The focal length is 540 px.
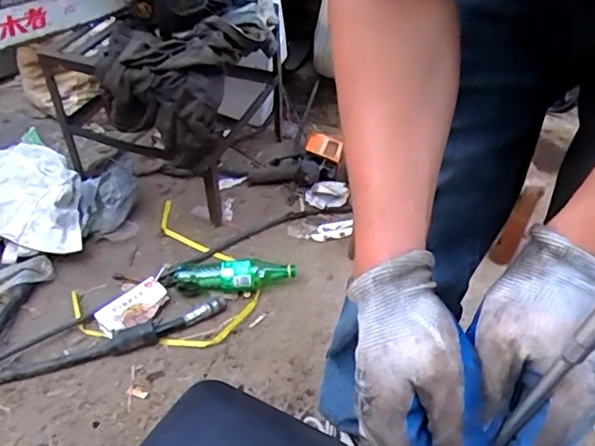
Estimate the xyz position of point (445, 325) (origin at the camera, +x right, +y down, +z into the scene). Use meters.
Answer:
(0.082, 0.057, 0.303)

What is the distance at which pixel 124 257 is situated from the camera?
3.826 ft

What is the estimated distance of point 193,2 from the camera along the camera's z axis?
1004 millimetres

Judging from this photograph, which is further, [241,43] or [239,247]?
[239,247]

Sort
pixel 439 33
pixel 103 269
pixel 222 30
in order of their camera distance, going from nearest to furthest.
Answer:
1. pixel 439 33
2. pixel 222 30
3. pixel 103 269

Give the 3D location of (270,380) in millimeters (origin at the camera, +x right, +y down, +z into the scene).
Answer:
(-45, 270, 946)

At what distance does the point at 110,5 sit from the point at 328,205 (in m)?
0.623

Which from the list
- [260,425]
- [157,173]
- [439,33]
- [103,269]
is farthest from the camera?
[157,173]

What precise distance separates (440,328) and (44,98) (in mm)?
1388

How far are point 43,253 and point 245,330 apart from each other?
0.459 m

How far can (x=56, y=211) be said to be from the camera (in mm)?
1113

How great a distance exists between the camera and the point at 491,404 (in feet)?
0.984

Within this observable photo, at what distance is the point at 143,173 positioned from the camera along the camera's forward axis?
131.3 cm

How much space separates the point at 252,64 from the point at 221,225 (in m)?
0.385

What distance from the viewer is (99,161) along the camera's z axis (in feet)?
4.427

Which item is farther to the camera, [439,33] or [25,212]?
[25,212]

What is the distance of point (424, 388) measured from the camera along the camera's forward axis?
28.8 cm

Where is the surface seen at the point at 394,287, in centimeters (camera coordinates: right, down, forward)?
(5.7, 3.8, 31.8)

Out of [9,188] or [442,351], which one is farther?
[9,188]

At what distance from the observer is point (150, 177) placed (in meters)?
1.290

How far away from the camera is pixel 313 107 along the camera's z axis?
1385 millimetres

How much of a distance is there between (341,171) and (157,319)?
541 millimetres

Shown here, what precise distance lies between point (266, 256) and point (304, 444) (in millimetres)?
904
